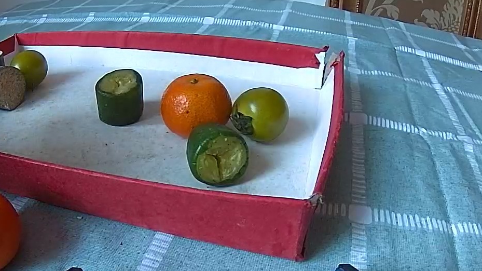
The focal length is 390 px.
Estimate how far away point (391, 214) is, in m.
0.186
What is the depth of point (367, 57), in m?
0.373
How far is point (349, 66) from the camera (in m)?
0.351
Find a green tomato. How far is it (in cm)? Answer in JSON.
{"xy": [259, 111], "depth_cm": 21.8}
